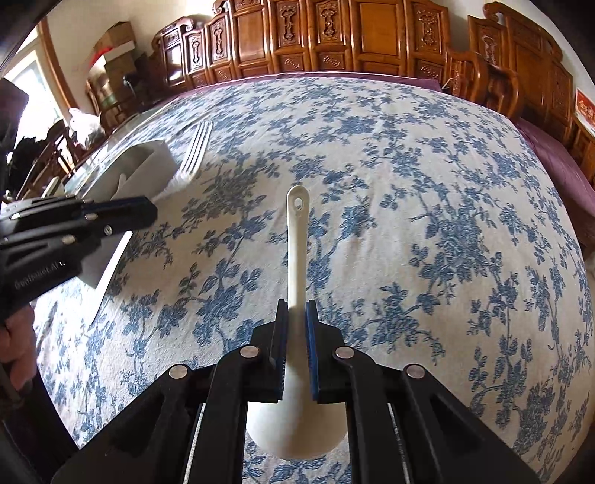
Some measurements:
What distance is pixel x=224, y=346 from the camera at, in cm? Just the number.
14.2
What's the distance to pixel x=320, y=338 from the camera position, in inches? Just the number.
3.5
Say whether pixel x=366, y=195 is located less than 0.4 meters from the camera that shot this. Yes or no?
Yes.
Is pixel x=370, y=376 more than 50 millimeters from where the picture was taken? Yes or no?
Yes.
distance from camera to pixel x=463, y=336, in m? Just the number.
0.117
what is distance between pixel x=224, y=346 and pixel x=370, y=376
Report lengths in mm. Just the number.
110
